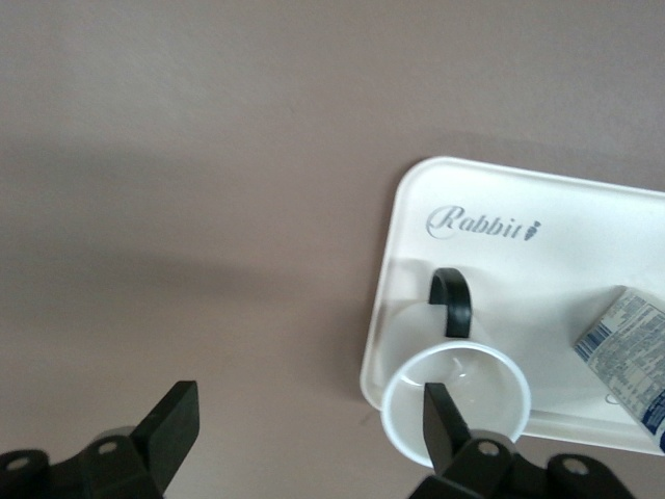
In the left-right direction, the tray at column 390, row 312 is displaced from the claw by 55 millimeters right.
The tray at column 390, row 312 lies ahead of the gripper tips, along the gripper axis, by 169 millimeters.
